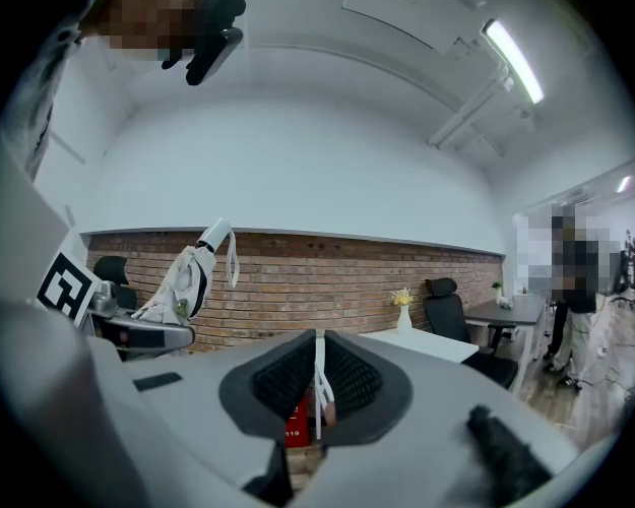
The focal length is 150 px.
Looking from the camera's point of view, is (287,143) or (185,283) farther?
(287,143)

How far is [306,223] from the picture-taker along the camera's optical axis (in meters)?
0.93

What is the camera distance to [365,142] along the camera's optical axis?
1.18 m

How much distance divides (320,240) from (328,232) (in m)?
0.14

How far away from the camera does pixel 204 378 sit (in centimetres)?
4.3

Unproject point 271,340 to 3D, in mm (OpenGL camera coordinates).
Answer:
(-29, -55, -87)

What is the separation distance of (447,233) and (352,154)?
1.14 m

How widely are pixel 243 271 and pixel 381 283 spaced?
991 mm

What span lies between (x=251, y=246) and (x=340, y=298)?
0.70 meters

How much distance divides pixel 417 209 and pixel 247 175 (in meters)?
1.34

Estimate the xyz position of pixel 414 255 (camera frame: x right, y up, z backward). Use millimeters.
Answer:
(852, -12, -1227)

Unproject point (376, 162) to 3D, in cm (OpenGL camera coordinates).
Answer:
(50.4, 79.2, -116.1)

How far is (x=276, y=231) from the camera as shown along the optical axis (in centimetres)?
91.0

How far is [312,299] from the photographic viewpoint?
0.99 m

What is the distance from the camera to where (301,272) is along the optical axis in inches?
39.68

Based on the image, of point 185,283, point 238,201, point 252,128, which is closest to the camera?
point 185,283

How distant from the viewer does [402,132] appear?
1375 millimetres

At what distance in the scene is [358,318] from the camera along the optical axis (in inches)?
40.26

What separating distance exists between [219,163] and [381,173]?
1241 mm

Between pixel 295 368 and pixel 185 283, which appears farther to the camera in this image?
pixel 185 283

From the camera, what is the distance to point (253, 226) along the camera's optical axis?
0.86 m

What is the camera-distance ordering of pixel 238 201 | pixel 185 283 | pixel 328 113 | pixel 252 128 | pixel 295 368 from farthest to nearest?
1. pixel 328 113
2. pixel 252 128
3. pixel 238 201
4. pixel 185 283
5. pixel 295 368
